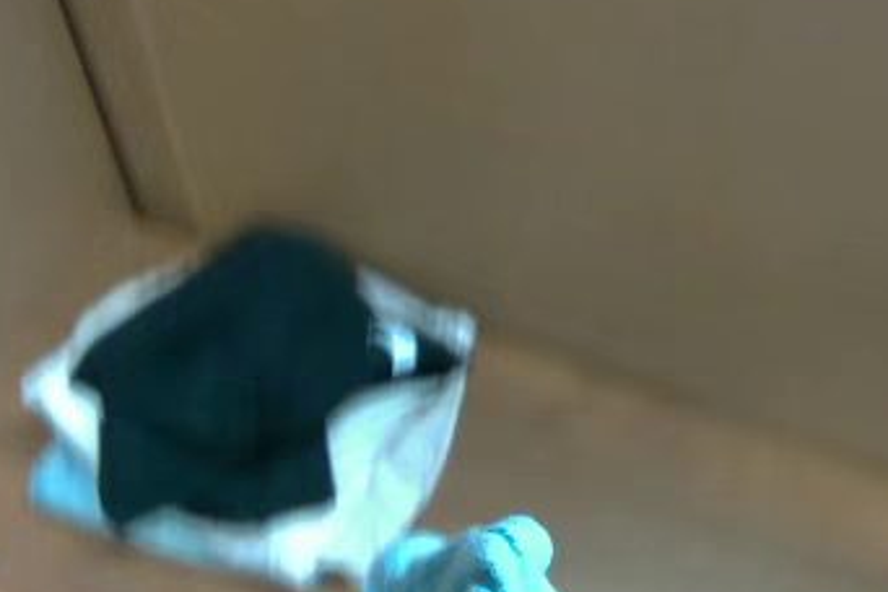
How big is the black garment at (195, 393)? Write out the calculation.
Real size ≈ 18.8 cm
Edge pixels: (101, 421), (370, 342)
Size in pixels = √((370 - 101)² + (421 - 342)²) = 280 px
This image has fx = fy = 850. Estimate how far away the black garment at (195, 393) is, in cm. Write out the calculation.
Depth = focal length · real size / size in pixels = 850 · 18.8 / 280 = 57.1 cm
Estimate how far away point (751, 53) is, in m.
0.50
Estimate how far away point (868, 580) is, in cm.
71.5
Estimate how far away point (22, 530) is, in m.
0.63
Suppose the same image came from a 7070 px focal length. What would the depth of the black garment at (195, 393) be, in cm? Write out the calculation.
Depth = focal length · real size / size in pixels = 7070 · 18.8 / 280 = 474.7 cm
